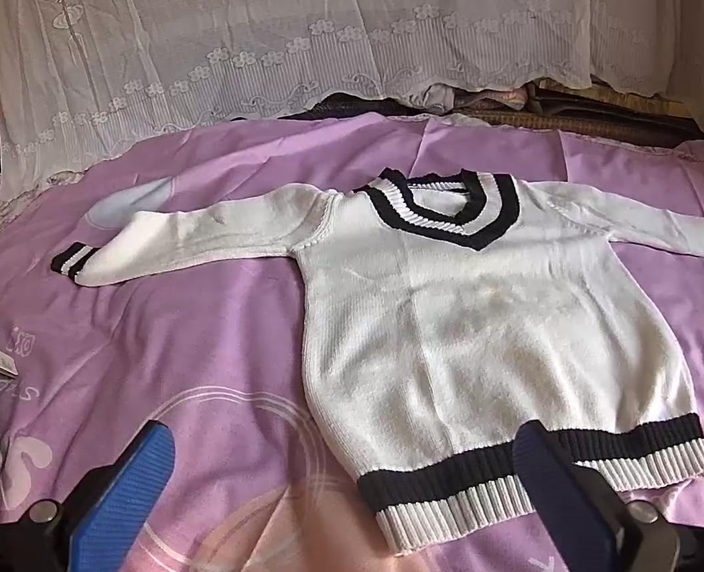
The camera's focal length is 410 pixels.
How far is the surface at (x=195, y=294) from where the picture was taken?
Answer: ~38.0 cm.
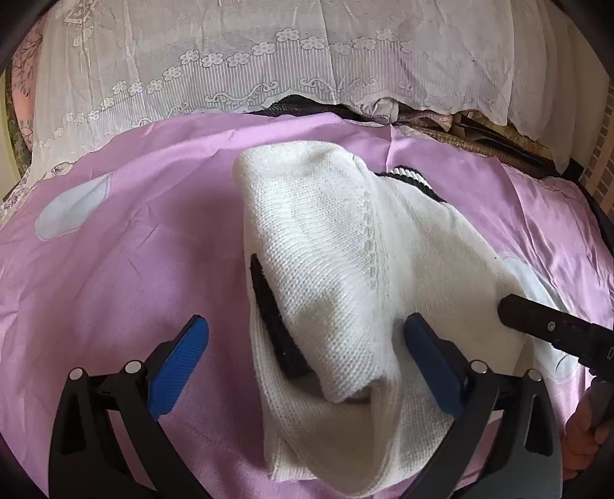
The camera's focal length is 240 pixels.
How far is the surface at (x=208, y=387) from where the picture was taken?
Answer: ~10.2 cm.
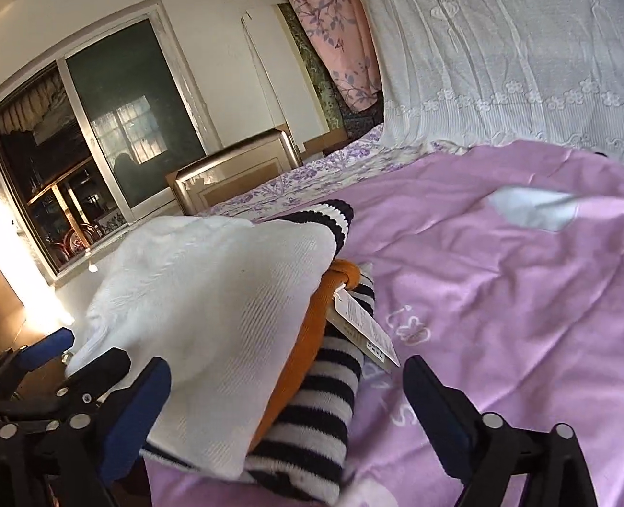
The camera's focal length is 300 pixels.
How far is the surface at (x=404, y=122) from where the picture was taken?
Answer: ~83.8 cm.
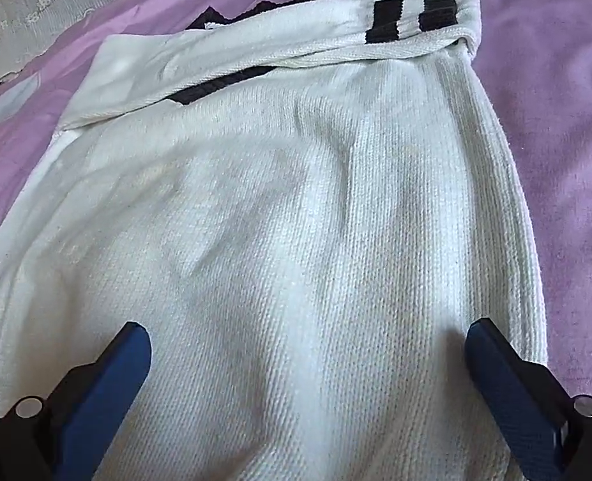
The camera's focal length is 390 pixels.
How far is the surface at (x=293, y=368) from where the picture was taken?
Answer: ~11.8 cm.
